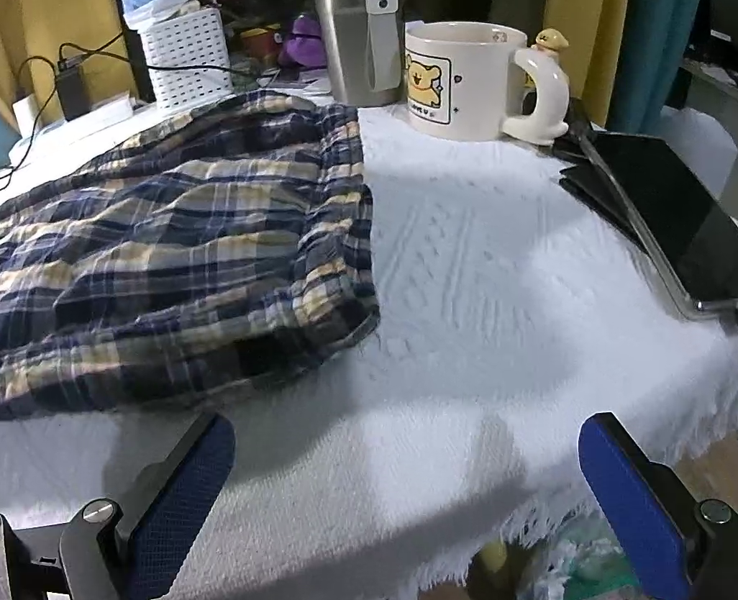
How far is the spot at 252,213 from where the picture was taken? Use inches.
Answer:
7.7 inches
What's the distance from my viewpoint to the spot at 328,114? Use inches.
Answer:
8.8 inches
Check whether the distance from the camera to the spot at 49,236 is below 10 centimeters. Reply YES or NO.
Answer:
NO
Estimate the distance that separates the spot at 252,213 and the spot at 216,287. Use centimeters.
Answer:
4.2 centimeters
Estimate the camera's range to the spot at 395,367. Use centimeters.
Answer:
17.8 centimeters
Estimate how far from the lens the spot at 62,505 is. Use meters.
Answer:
0.141 meters
